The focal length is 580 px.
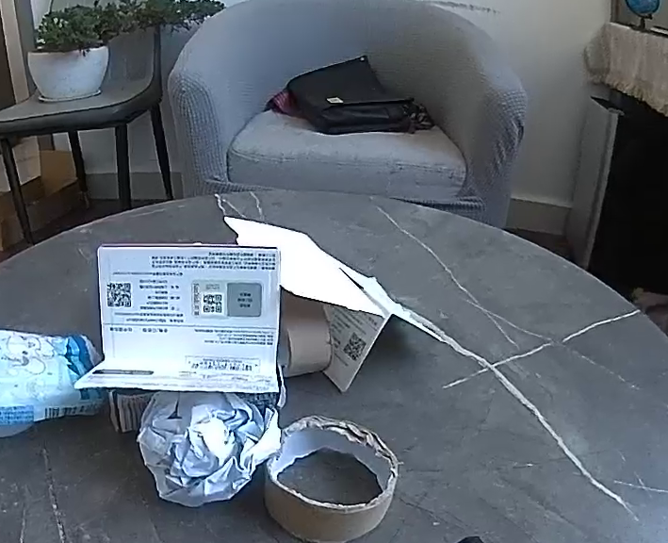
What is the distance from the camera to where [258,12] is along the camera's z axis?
4.582ft

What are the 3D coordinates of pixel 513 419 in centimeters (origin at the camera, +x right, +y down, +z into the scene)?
(8.6, 6.5, 25.8)

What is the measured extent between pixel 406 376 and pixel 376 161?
0.894 metres

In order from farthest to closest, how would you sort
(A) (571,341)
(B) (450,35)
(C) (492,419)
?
1. (B) (450,35)
2. (A) (571,341)
3. (C) (492,419)

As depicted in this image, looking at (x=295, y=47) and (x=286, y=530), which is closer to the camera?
(x=286, y=530)

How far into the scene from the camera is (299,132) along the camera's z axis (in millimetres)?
1230

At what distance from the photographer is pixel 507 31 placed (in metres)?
1.541

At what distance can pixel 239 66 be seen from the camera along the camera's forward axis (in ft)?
4.063

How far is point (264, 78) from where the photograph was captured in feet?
4.647

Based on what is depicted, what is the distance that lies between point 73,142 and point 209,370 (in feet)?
5.625

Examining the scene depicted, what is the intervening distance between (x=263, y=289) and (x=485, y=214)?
3.269ft

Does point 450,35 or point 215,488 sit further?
point 450,35

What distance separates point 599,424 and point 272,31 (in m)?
1.380

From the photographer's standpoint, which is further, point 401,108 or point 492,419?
point 401,108

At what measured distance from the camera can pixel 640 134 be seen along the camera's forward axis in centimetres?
135.3

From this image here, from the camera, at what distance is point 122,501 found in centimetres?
19.9

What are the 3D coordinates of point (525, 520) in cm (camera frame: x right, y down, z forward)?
(8.0, 9.3, 20.5)

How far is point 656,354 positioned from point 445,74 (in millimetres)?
1083

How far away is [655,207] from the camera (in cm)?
141.9

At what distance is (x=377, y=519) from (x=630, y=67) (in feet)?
4.986

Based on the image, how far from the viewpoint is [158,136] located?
5.503 feet

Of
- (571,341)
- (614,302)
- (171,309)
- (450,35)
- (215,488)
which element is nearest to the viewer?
(215,488)

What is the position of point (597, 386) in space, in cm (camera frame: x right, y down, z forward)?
(14.4, 5.3, 28.4)
